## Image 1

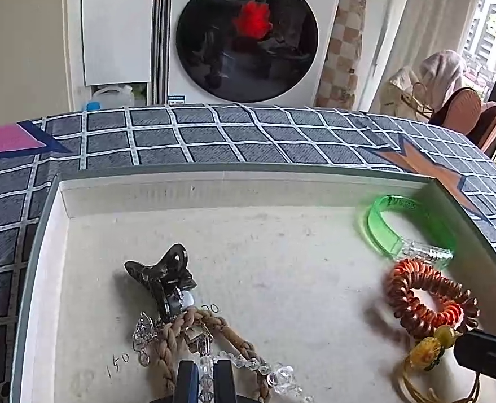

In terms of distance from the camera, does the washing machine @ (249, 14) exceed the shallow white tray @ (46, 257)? Yep.
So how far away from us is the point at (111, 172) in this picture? It's 20 centimetres away.
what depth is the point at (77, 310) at Somewhere near 16 centimetres.
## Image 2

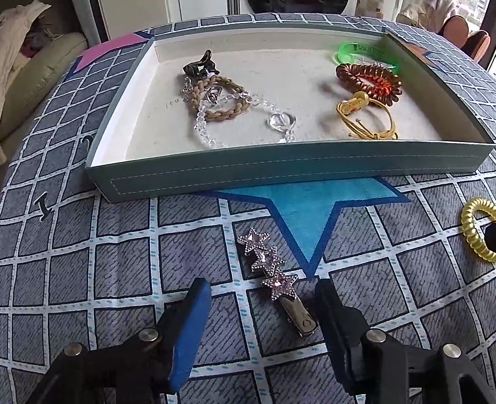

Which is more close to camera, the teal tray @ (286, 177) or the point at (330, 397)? That's the point at (330, 397).
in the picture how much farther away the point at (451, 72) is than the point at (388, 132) by 11 centimetres
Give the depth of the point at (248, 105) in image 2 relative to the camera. 20 centimetres.
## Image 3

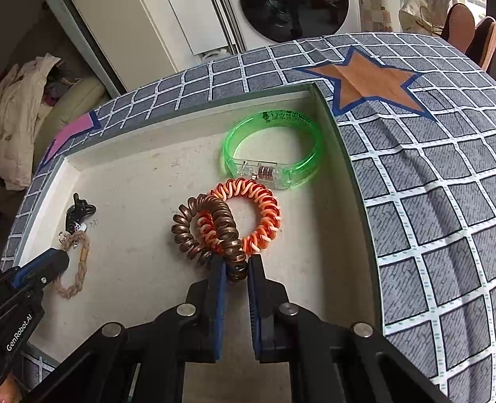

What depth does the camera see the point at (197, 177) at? The depth is 19 centimetres.
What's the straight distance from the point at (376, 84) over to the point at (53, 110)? About 107 centimetres, straight-line.
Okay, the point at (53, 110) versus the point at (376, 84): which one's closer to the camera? the point at (376, 84)
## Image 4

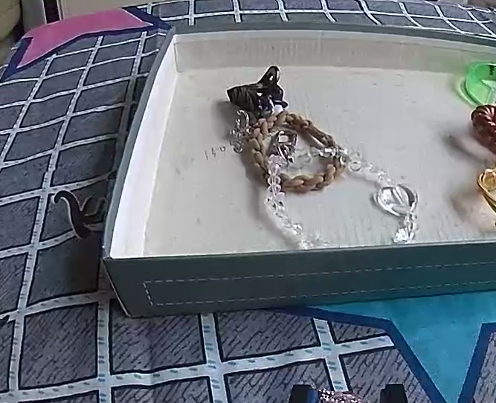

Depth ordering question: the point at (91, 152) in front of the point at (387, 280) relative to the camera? Nope.
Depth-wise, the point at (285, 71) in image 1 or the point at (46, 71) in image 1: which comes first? That would be the point at (46, 71) in image 1.
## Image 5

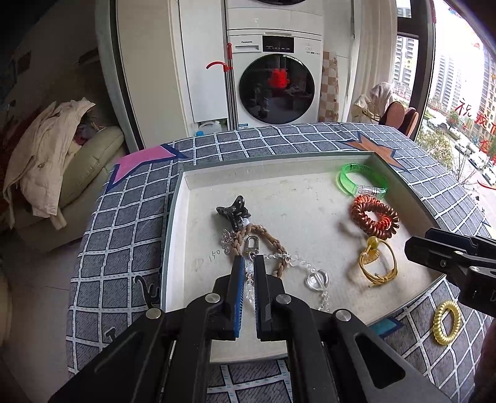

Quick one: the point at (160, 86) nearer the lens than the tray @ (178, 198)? Nope.
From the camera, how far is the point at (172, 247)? 16 centimetres or so.
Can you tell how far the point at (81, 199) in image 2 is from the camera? 16 centimetres, roughly.
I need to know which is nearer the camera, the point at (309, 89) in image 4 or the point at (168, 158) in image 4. The point at (168, 158) in image 4 is closer.
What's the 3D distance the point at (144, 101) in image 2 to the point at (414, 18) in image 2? Roughly 110 centimetres.
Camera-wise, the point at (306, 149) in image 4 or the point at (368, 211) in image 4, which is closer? That's the point at (368, 211) in image 4.
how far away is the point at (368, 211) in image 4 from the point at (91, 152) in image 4 I'd say 16 centimetres.
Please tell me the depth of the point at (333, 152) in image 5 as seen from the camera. It's 24 centimetres away.
